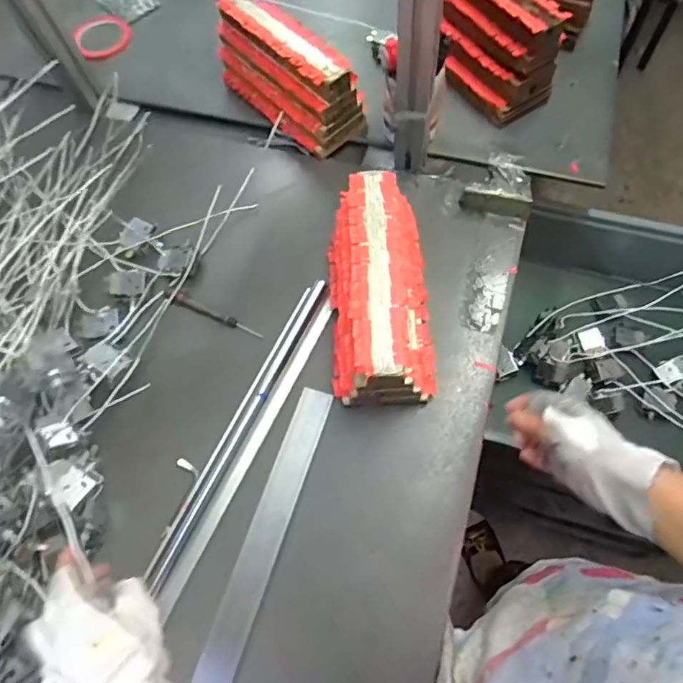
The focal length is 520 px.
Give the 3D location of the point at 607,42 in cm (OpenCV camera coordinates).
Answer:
(42.3, -47.6, 80.5)

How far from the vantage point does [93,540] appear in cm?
56.5

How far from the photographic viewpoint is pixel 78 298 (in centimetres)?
65.5

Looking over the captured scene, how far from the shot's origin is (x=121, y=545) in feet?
1.911

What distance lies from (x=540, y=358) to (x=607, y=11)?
558mm

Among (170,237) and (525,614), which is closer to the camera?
(525,614)

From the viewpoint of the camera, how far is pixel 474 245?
0.674 meters

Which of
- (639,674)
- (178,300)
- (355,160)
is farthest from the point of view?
(355,160)

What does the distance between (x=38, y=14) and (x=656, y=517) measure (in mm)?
914

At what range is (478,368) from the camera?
2.008 ft

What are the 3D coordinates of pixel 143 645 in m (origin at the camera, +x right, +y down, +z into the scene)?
(-0.148, 0.227, 0.398)

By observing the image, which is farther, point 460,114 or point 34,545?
point 460,114

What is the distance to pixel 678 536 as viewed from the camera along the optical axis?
405 mm

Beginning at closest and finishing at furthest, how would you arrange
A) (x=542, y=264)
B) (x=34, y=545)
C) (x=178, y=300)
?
(x=34, y=545), (x=178, y=300), (x=542, y=264)

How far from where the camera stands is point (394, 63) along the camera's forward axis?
595 millimetres

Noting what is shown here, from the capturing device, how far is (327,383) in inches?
24.38

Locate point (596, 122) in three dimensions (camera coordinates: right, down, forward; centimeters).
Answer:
(37.7, -32.5, 75.4)

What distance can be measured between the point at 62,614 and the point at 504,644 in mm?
372

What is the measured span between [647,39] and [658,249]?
124.4cm

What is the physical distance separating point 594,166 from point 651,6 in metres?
1.176

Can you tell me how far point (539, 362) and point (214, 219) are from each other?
53.8 cm

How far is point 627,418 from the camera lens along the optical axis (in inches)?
30.72
